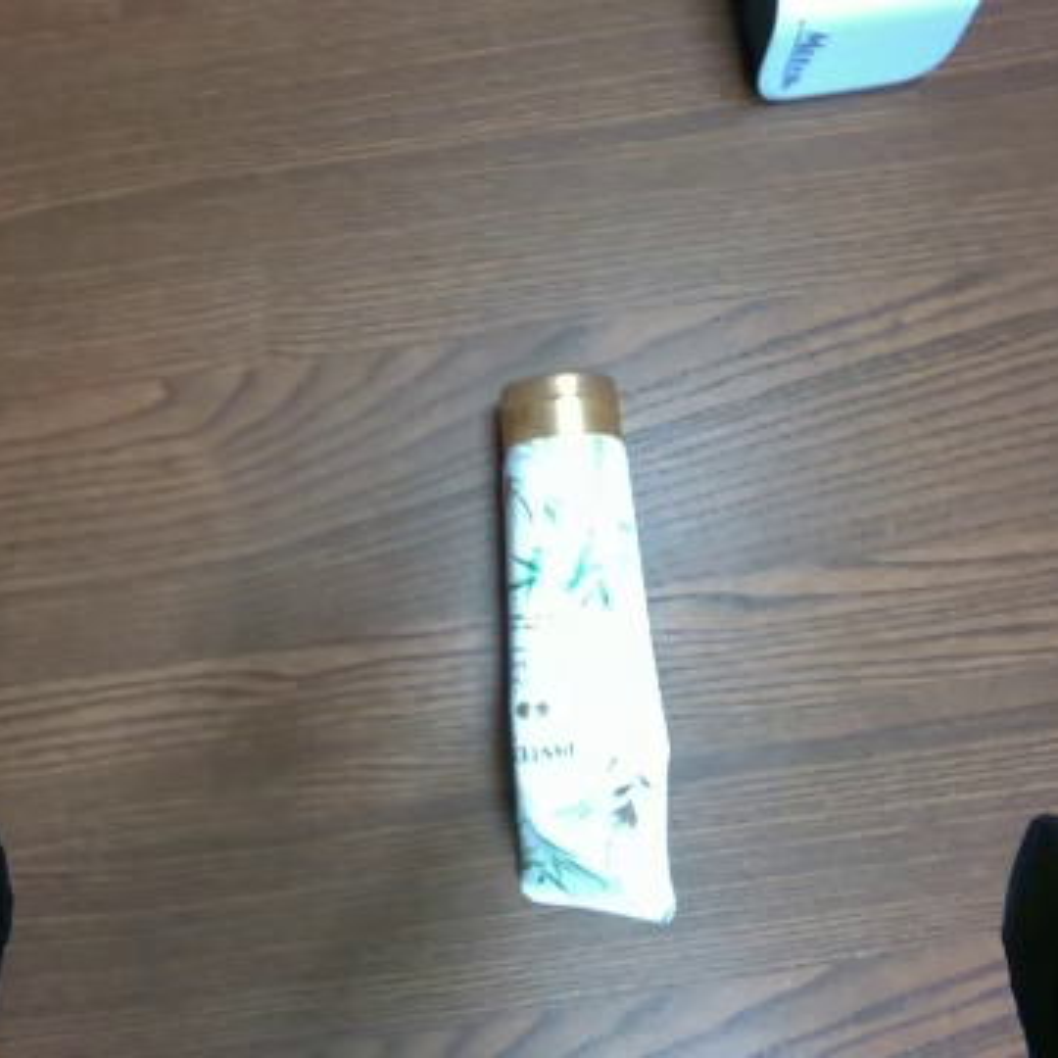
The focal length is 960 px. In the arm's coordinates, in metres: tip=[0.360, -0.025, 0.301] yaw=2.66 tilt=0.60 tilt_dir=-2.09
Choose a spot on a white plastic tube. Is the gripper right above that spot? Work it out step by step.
White plastic tube: pixel (586, 689)
Spot straight below the gripper: (461, 719)
Gap right in the image ≈ 0.046 m
Gap up in the image ≈ 0.014 m
Image right, in the arm's axes = (cos(yaw), sin(yaw)) = (cos(2.66), sin(2.66)) = (-0.886, 0.463)
Image up, in the arm's axes = (-sin(yaw), cos(yaw)) = (-0.463, -0.886)
Move = gap right × image right + gap up × image up = 0.046 × (-0.886, 0.463) + 0.014 × (-0.463, -0.886) = (-0.047, 0.009) m
New position = tip + move = (0.360, -0.025) + (-0.047, 0.009) = (0.313, -0.016) m
Length of the move = √((-0.047)² + 0.009²) = 0.048 m
Lined up (within 0.02 m)? 0.048 ≥ 0.02, so no
